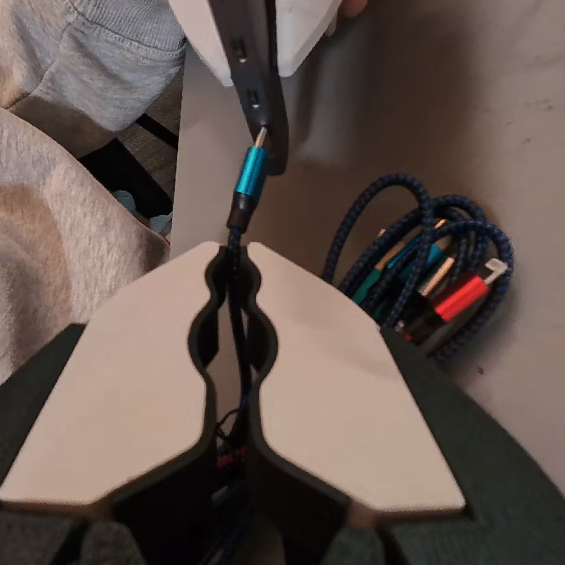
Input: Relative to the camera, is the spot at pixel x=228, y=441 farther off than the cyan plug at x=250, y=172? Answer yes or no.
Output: yes
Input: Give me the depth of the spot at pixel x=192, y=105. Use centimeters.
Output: 27.9 centimeters
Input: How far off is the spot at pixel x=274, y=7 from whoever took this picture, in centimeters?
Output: 12.1 centimeters
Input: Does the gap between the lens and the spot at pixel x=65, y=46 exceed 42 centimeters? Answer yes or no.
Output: no
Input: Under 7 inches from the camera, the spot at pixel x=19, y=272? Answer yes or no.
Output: no
